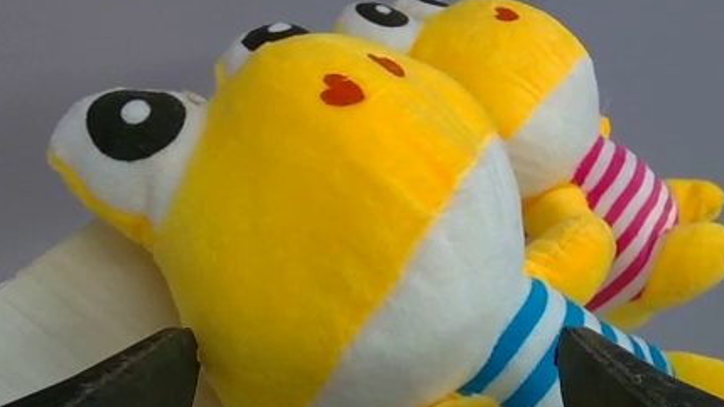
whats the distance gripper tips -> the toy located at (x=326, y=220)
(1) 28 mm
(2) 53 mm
1
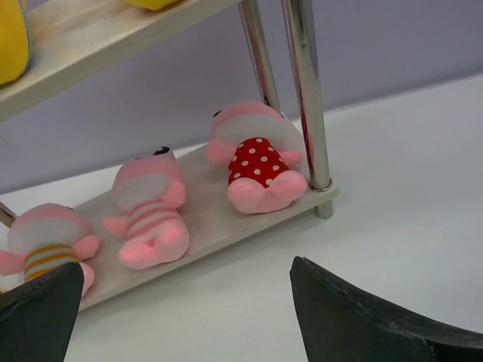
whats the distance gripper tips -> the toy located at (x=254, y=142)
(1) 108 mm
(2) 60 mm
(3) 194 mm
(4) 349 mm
4
